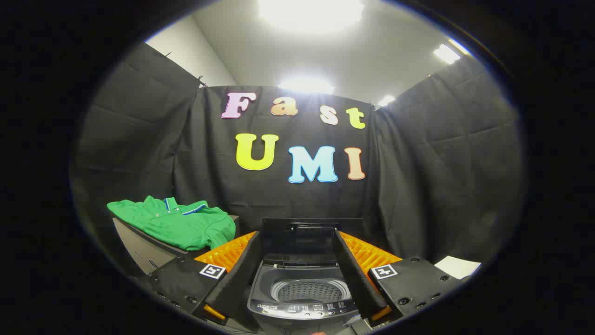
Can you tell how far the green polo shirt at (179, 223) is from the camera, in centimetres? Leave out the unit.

27.6

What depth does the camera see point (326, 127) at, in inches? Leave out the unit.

48.1

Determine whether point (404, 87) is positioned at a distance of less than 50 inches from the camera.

no

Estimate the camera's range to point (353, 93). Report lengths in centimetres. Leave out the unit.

262.8

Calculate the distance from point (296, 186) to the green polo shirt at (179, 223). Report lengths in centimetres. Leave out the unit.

85.9

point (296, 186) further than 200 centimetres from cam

no

